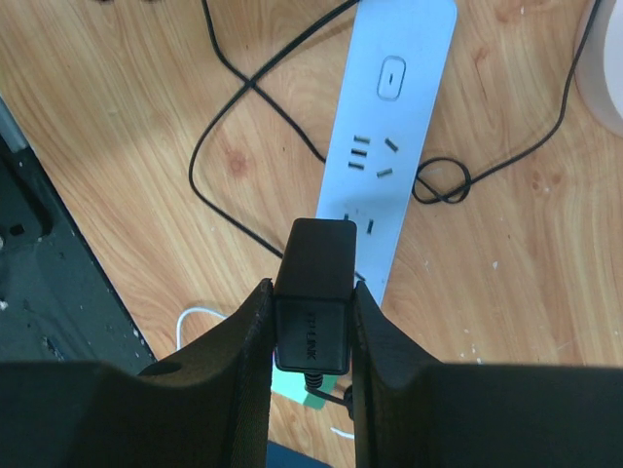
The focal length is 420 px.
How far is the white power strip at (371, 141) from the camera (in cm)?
20.1
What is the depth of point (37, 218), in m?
0.26
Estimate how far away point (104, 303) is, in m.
0.28
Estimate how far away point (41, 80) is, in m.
0.23
